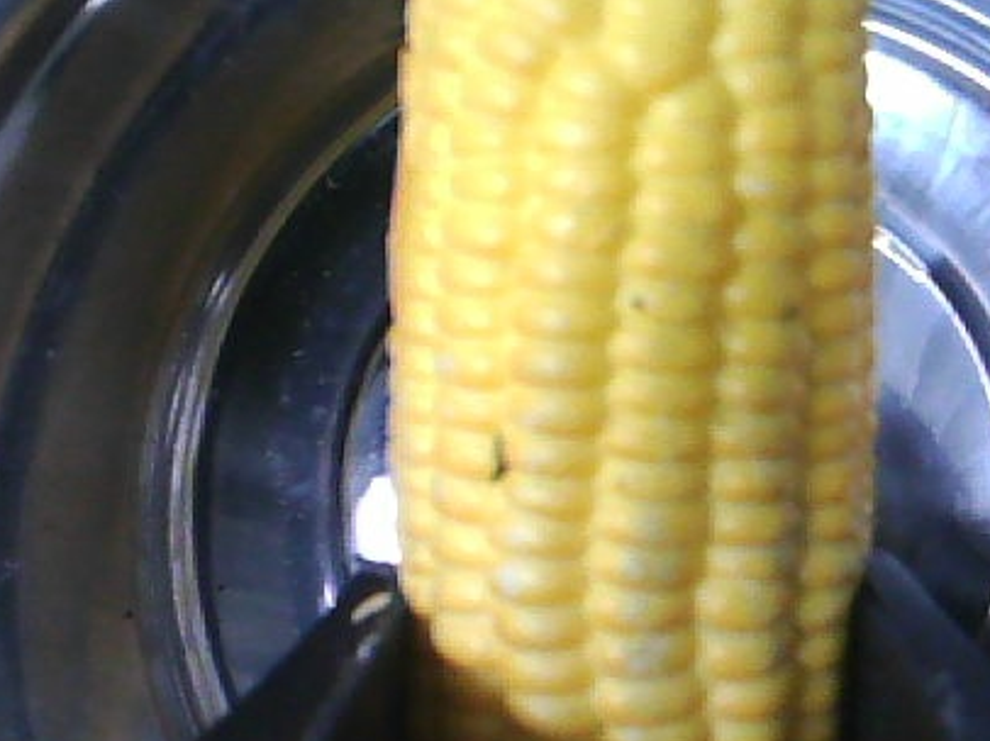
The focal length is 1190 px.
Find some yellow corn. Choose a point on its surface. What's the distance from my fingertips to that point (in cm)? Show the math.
Where the fingertips would meet: at (625, 644), depth ≈ 11.7 cm
Yellow corn: at (623, 322), depth ≈ 8.6 cm
Forward = object depth - fingertip depth = 8.6 - 11.7 = -3.1 cm
Right of the fingertips ≈ 0.0 cm
Down from the fingertips ≈ -3.2 cm
Total distance = sqrt(forward^2 + right^2 + down^2) = sqrt((-3.1)^2 + 0.0^2 + (-3.2)^2) = 4.5 cm
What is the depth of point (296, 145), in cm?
21.1
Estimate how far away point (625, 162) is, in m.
0.09
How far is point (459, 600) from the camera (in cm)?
9.1
